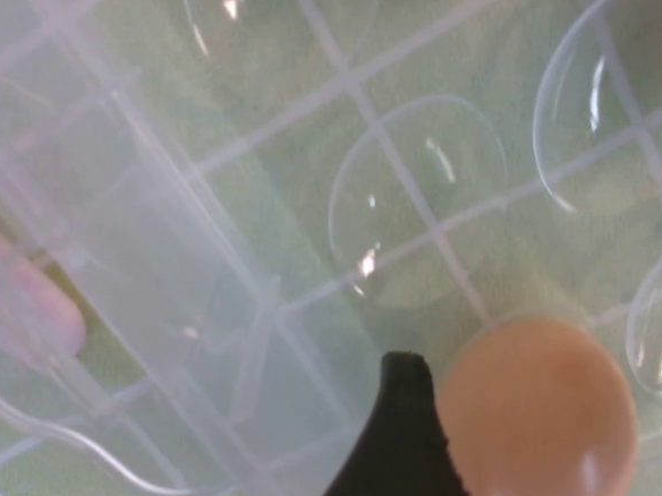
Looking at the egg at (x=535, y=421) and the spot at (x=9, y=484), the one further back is the spot at (x=9, y=484).
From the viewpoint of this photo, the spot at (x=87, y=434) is 0.191 m away.
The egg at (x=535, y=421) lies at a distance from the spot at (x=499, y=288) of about 0.039 m.
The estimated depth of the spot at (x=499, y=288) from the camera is 0.165 m.
